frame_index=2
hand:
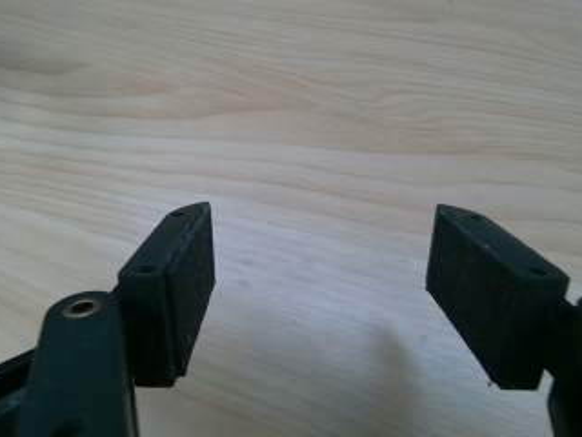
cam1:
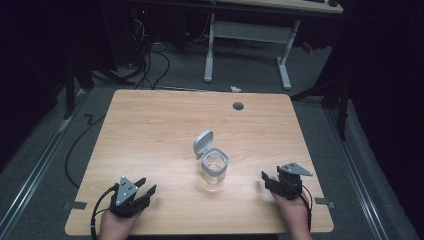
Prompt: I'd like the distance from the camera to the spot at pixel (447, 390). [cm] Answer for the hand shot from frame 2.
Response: From the lens, the spot at pixel (447, 390) is about 11.4 cm away.

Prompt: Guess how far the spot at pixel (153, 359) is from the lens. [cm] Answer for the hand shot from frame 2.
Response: Along the camera's viewing axis, the spot at pixel (153, 359) is 6.9 cm out.

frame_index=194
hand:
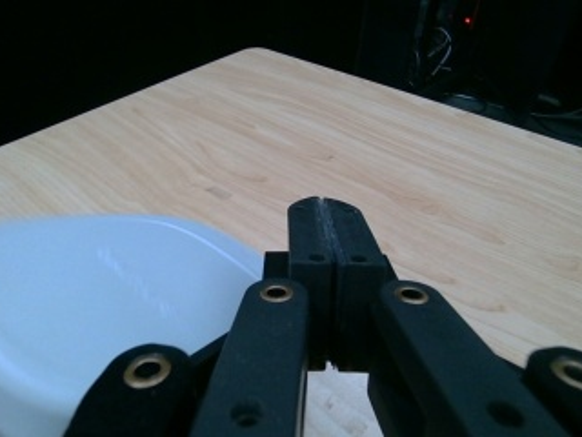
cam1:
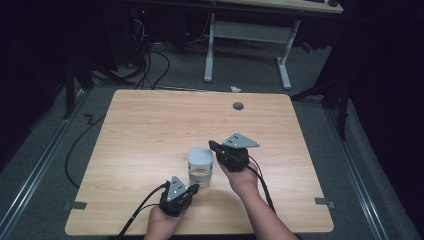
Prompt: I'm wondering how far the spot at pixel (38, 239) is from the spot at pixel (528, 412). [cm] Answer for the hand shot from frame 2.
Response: The straight-line distance between the spot at pixel (528, 412) and the spot at pixel (38, 239) is 16.8 cm.

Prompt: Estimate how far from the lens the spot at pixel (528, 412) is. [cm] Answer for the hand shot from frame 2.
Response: The image puts the spot at pixel (528, 412) at a depth of 11.1 cm.

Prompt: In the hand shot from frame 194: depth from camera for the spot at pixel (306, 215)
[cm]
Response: Looking through the camera, the spot at pixel (306, 215) is about 10.5 cm away.

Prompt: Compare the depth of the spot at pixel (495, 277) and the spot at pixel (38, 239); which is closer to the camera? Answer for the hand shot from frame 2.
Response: Depth-wise, of the spot at pixel (495, 277) and the spot at pixel (38, 239), the nearer is the spot at pixel (495, 277).

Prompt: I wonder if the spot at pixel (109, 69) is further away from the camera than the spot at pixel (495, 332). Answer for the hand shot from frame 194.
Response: yes

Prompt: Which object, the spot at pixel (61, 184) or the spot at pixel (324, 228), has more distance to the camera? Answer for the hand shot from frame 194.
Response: Measured from the camera, the farther of the spot at pixel (61, 184) and the spot at pixel (324, 228) is the spot at pixel (61, 184).

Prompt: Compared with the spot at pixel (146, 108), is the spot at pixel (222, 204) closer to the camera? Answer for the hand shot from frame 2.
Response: yes

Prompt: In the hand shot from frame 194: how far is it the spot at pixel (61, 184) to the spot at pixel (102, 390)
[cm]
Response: The spot at pixel (61, 184) and the spot at pixel (102, 390) are 35.8 cm apart.

